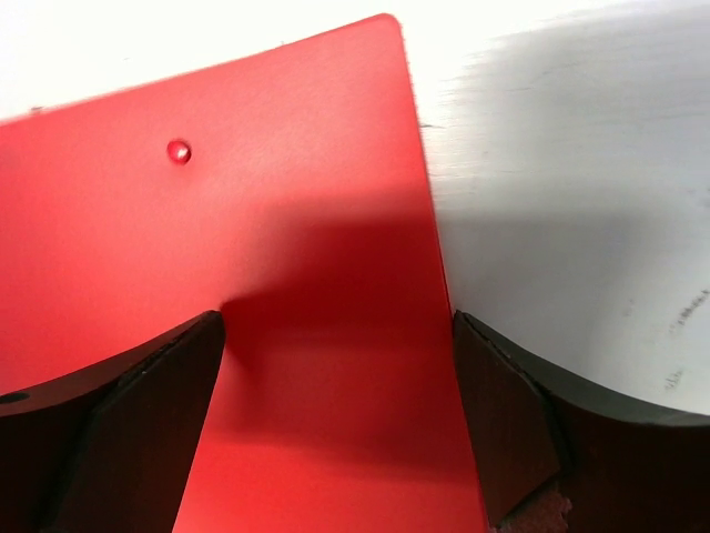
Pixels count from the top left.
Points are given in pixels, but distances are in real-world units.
The distance of the spot at pixel (632, 247) from the spot at pixel (140, 233) is about 15.5 cm.
The estimated distance from the spot at pixel (503, 67) to the spot at pixel (140, 289) is 13.7 cm.
From the spot at pixel (460, 335) to the spot at pixel (535, 461) it is 5.6 cm.
Between the spot at pixel (632, 247) and the spot at pixel (140, 289), the one closer to the camera is the spot at pixel (632, 247).
Of the spot at pixel (460, 335) and the spot at pixel (535, 461), the one nearer the lens is the spot at pixel (535, 461).
Seen from the camera, of the spot at pixel (140, 233) and the spot at pixel (503, 67) the further one is the spot at pixel (140, 233).
